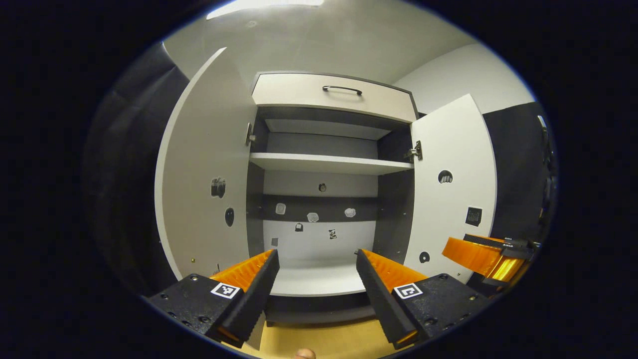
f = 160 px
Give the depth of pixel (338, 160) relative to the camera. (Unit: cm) Approximately 11.1 cm.
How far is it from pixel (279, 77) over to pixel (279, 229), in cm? roughly 18.1 cm
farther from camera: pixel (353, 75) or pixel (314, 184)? It's pixel (353, 75).
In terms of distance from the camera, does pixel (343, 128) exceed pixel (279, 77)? Yes
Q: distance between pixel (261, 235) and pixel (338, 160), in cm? About 12.8 cm, straight-line.
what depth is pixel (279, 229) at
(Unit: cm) Maybe 17.6 cm.
